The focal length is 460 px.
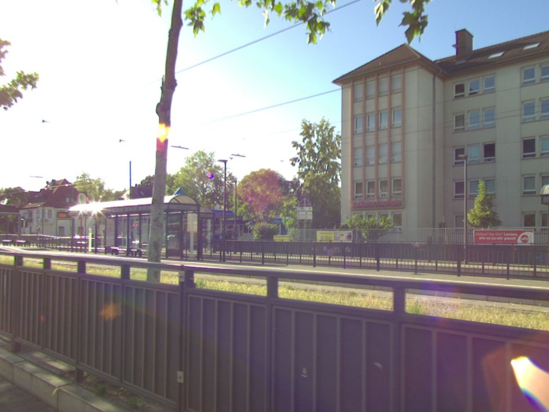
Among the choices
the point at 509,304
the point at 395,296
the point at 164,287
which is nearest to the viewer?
the point at 509,304

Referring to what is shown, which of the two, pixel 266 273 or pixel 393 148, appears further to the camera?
pixel 393 148

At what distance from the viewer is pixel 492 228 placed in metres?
36.4

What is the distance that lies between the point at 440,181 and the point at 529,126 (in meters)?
9.07

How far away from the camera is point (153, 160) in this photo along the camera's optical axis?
4.02 meters

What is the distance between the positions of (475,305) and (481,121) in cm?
3872

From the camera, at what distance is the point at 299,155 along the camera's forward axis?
183 ft

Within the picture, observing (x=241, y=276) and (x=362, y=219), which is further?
(x=362, y=219)

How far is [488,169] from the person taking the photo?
43.2 meters

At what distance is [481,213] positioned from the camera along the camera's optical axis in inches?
1429

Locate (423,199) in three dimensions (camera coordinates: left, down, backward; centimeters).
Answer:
(-1401, -60, -4291)

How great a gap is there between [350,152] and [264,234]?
39.6 feet

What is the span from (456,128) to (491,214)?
1257 cm

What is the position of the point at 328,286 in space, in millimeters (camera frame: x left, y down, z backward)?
(-1595, 2320, -13568)

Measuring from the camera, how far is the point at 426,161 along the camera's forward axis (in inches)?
1720

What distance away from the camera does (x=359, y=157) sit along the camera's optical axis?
46.8m

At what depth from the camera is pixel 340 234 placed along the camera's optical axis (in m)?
41.8

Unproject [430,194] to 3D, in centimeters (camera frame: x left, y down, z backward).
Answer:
(-1503, -104, -4403)

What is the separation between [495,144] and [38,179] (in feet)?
171

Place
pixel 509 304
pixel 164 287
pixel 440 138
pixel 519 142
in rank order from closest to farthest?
pixel 509 304
pixel 164 287
pixel 519 142
pixel 440 138

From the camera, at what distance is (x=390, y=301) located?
420 inches

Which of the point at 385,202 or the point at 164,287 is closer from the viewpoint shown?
the point at 164,287

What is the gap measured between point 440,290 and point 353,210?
3555 centimetres
